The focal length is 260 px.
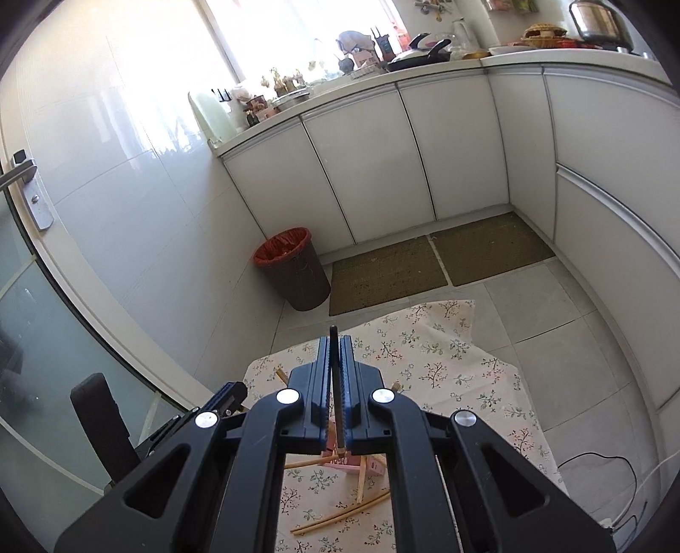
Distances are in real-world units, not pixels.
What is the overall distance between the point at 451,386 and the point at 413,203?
87.6 centimetres

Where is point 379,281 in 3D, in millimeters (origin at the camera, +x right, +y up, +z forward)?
(189, -3, 1105)

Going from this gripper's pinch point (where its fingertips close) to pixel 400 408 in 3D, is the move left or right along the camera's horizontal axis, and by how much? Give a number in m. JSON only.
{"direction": "right", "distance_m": 0.019}

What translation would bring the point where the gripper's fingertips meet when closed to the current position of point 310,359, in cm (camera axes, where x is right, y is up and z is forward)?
(-5.6, -14.1, 44.6)

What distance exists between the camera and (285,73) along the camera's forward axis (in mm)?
1201

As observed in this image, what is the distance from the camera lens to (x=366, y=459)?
0.915 feet

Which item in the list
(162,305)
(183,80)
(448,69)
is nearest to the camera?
(162,305)

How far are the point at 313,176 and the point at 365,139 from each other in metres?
0.27

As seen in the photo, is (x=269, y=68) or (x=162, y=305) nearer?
(x=162, y=305)

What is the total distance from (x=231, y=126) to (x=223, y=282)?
0.83 metres

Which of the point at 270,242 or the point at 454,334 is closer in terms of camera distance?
the point at 454,334

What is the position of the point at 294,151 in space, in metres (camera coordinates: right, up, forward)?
(-0.165, 0.529, 0.967)

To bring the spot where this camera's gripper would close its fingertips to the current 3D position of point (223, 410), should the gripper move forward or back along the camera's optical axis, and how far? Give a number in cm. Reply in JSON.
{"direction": "forward", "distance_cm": 5.3}

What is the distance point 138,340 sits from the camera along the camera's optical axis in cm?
39.4

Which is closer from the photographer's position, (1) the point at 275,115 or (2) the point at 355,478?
(2) the point at 355,478

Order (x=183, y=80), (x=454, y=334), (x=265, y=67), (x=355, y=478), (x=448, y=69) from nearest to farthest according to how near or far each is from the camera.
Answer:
(x=355, y=478), (x=454, y=334), (x=448, y=69), (x=183, y=80), (x=265, y=67)

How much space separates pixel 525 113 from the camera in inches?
22.87

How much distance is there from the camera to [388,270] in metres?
1.14

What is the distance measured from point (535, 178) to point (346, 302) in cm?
92.5

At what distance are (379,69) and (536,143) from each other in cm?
86.7

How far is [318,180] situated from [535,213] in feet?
3.04

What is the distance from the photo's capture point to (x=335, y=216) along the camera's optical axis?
115.4cm

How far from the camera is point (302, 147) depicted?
3.145ft

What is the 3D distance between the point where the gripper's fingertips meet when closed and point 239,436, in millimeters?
71

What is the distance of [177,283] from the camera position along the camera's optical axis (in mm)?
669

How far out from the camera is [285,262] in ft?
3.19

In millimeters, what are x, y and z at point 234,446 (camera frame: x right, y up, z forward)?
(-30, -50, 63)
